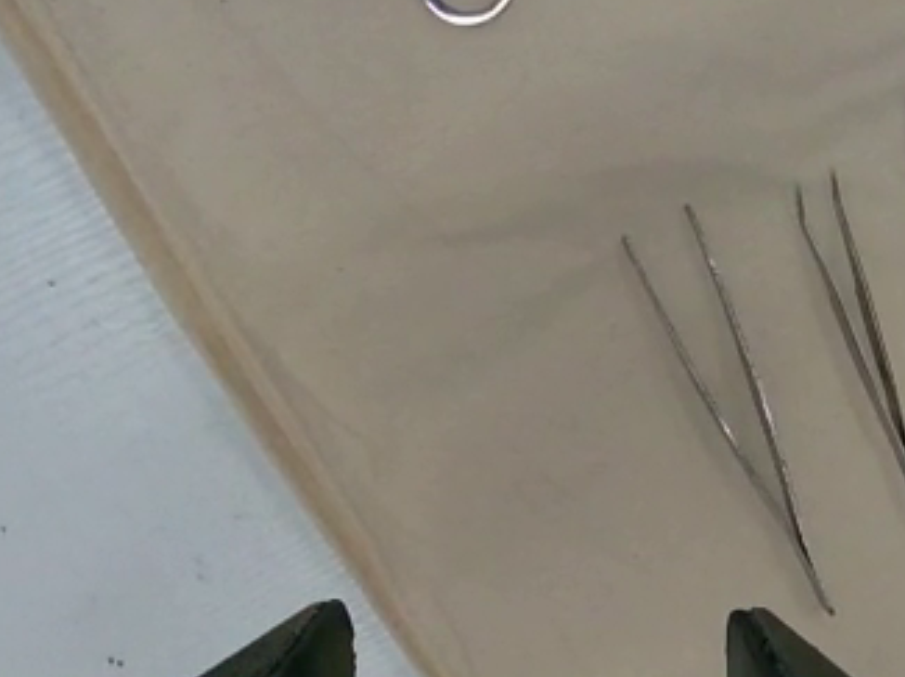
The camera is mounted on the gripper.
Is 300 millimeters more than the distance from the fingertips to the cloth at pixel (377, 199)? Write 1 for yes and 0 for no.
1
